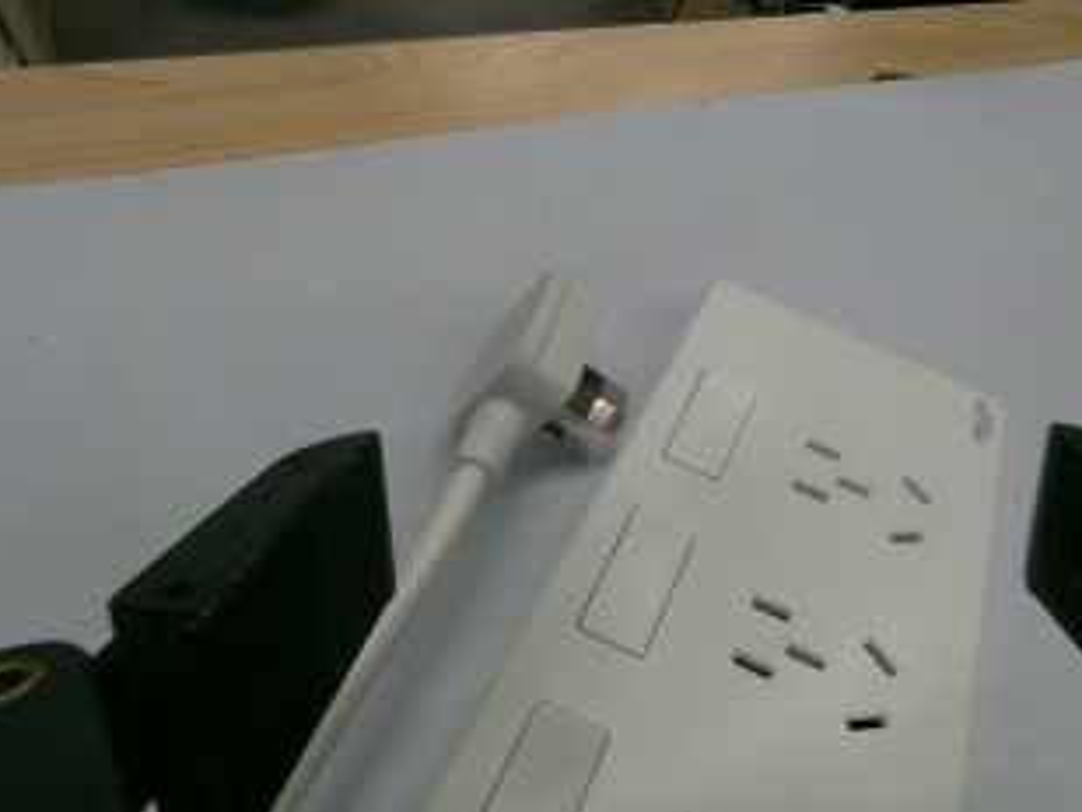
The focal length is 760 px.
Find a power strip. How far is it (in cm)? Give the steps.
Pixel: (800, 593)
Endpoints: (569, 552), (964, 749)
Apparent size = √((964 - 569)² + (749 - 552)²) = 441 px
True size ≈ 8.3 cm
Depth = focal length × true size / apparent size = 760 × 8.3 / 441 = 14.3 cm
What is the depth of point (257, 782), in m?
0.069
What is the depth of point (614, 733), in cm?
13.1
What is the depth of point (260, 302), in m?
0.204
